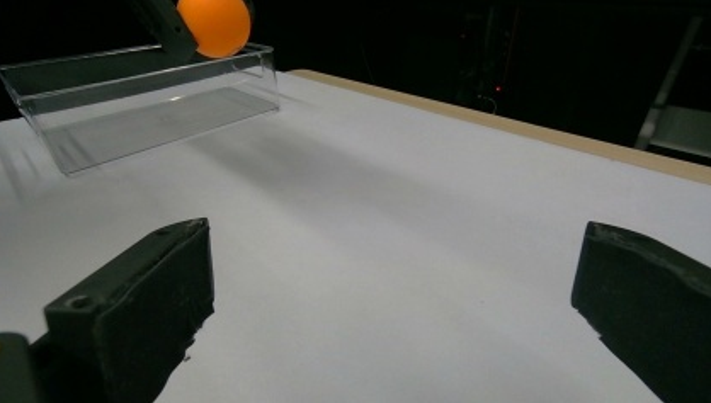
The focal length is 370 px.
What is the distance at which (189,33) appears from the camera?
0.664ft

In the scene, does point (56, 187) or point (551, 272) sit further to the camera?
point (56, 187)

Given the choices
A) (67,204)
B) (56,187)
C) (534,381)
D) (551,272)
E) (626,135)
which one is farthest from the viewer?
(626,135)

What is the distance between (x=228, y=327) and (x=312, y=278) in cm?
5.6

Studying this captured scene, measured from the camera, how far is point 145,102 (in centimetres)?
36.8

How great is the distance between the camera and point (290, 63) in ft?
3.77

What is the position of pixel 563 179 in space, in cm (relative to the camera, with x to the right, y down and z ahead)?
(18.3, -1.9, 32.4)

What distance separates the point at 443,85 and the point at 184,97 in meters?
1.24

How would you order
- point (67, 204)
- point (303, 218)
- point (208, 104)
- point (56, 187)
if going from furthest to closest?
point (208, 104)
point (56, 187)
point (67, 204)
point (303, 218)

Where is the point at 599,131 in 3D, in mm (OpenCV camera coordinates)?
(899, -257, 1354)

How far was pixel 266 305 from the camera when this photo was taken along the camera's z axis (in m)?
0.21

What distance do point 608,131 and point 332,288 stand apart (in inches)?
59.36

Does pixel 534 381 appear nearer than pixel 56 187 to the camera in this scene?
Yes

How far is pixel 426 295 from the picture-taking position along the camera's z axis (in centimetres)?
21.8

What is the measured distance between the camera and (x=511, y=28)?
1507mm

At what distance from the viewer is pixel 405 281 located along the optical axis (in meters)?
0.23

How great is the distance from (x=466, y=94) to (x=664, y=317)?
162.7 cm

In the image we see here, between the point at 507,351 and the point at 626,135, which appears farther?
the point at 626,135

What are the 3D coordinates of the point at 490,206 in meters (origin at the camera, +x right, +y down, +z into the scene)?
(0.107, 0.004, 0.292)

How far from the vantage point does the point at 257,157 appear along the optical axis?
1.240 ft

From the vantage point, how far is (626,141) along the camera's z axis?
1389 mm

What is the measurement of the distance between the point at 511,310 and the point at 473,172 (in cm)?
16.1

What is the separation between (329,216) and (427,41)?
4.322 ft
